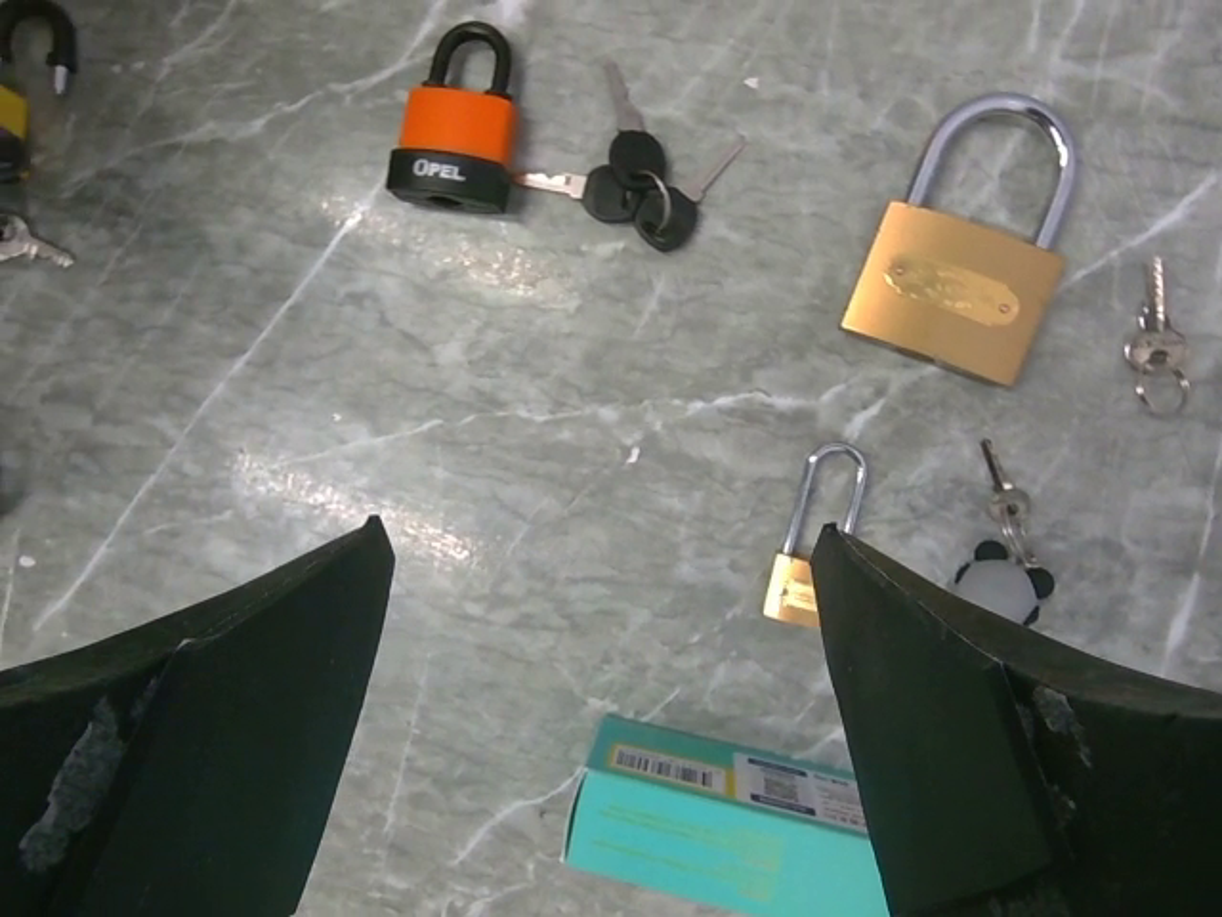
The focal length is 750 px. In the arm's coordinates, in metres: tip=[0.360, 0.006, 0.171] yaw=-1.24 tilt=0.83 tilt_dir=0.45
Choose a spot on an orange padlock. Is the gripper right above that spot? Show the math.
Orange padlock: at (451, 157)
Spot straight below the gripper: (666, 477)
Gap right in the image: about -0.079 m
Gap up in the image: about 0.123 m
Image right, in the arm's axes = (cos(yaw), sin(yaw)) = (cos(-1.24), sin(-1.24)) = (0.325, -0.946)
Image up, in the arm's axes = (-sin(yaw), cos(yaw)) = (0.946, 0.325)
Move = gap right * image right + gap up * image up = -0.079 * (0.325, -0.946) + 0.123 * (0.946, 0.325) = (0.091, 0.115) m
New position = tip + move = (0.360, 0.006) + (0.091, 0.115) = (0.451, 0.121) m
Distance to move = sqrt(0.091^2 + 0.115^2) = 0.147 m
Lined up (within 0.02 m)? 0.147 >= 0.02, so no
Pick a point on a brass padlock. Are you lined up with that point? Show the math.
Brass padlock: at (951, 291)
Spot straight below the gripper: (666, 477)
Gap right in the image: about 0.106 m
Gap up in the image: about 0.071 m
Image right, in the arm's axes = (cos(yaw), sin(yaw)) = (cos(-1.24), sin(-1.24)) = (0.325, -0.946)
Image up, in the arm's axes = (-sin(yaw), cos(yaw)) = (0.946, 0.325)
Move = gap right * image right + gap up * image up = 0.106 * (0.325, -0.946) + 0.071 * (0.946, 0.325) = (0.102, -0.077) m
New position = tip + move = (0.360, 0.006) + (0.102, -0.077) = (0.462, -0.071) m
Distance to move = sqrt(0.102^2 + (-0.077)^2) = 0.128 m
Lined up (within 0.02 m)? 0.128 >= 0.02, so no
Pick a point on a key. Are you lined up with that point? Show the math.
Key: at (663, 234)
Spot straight below the gripper: (666, 477)
Gap right in the image: about -0.001 m
Gap up in the image: about 0.096 m
Image right, in the arm's axes = (cos(yaw), sin(yaw)) = (cos(-1.24), sin(-1.24)) = (0.325, -0.946)
Image up, in the arm's axes = (-sin(yaw), cos(yaw)) = (0.946, 0.325)
Move = gap right * image right + gap up * image up = -0.001 * (0.325, -0.946) + 0.096 * (0.946, 0.325) = (0.090, 0.032) m
New position = tip + move = (0.360, 0.006) + (0.090, 0.032) = (0.450, 0.038) m
Distance to move = sqrt(0.090^2 + 0.032^2) = 0.096 m
Lined up (within 0.02 m)? 0.096 >= 0.02, so no
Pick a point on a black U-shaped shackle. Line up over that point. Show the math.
Black U-shaped shackle: at (464, 33)
Spot straight below the gripper: (666, 477)
Gap right in the image: about -0.078 m
Gap up in the image: about 0.176 m
Image right, in the arm's axes = (cos(yaw), sin(yaw)) = (cos(-1.24), sin(-1.24)) = (0.325, -0.946)
Image up, in the arm's axes = (-sin(yaw), cos(yaw)) = (0.946, 0.325)
Move = gap right * image right + gap up * image up = -0.078 * (0.325, -0.946) + 0.176 * (0.946, 0.325) = (0.141, 0.131) m
New position = tip + move = (0.360, 0.006) + (0.141, 0.131) = (0.501, 0.137) m
Distance to move = sqrt(0.141^2 + 0.131^2) = 0.192 m
Lined up before the move (within 0.02 m)? 0.192 >= 0.02, so no
